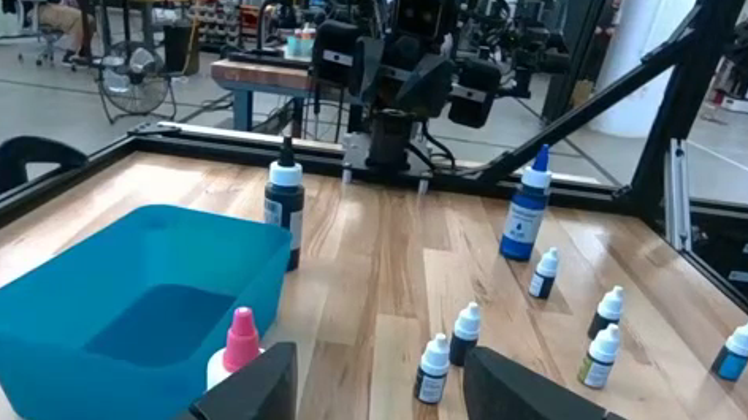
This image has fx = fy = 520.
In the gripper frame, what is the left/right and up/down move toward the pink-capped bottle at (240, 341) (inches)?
Left by 2.0 in and down by 1.4 in.
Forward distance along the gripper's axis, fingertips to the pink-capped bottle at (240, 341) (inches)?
~3.4 in.
